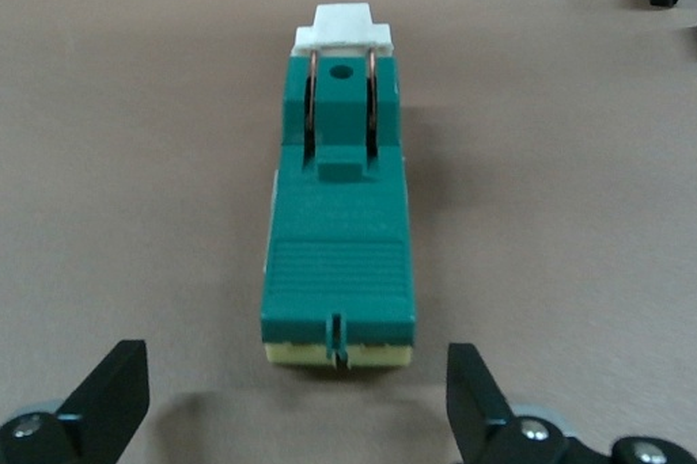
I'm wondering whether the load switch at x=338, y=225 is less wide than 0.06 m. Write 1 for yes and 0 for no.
1
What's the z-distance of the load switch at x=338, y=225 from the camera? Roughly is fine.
16 cm
